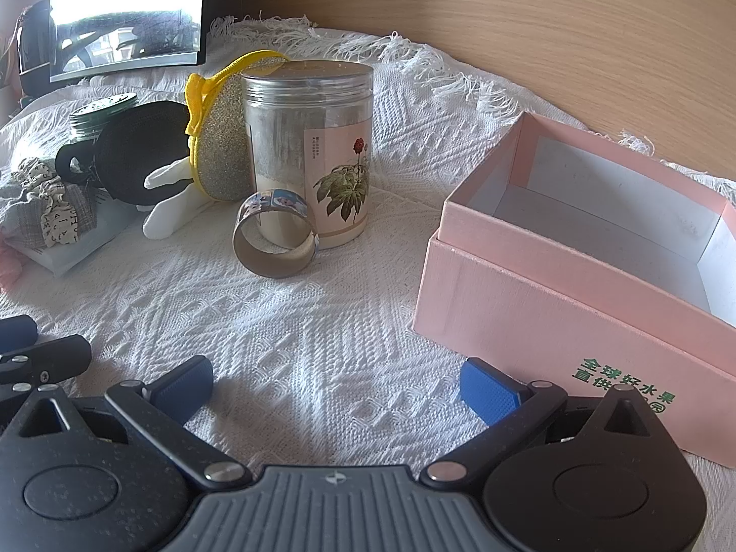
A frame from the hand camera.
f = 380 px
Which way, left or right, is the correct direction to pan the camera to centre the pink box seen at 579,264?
right
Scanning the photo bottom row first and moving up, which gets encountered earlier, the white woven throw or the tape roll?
the white woven throw
